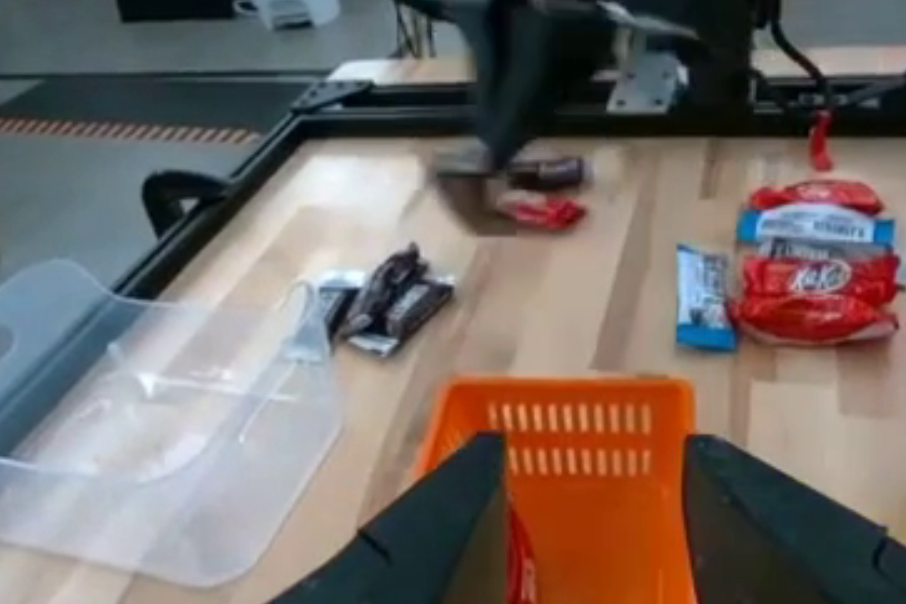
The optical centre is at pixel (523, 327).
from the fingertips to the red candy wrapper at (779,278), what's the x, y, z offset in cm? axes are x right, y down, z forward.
14.0, -4.8, 36.5
